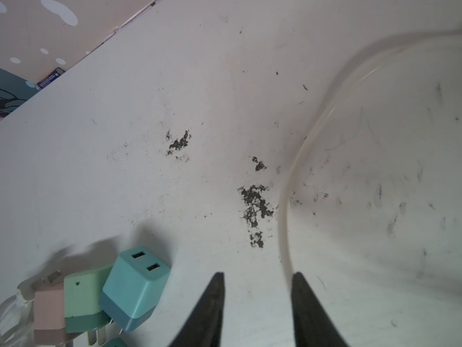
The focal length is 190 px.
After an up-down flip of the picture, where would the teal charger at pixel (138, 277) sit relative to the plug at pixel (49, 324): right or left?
Right.
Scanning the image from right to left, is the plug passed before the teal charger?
No.
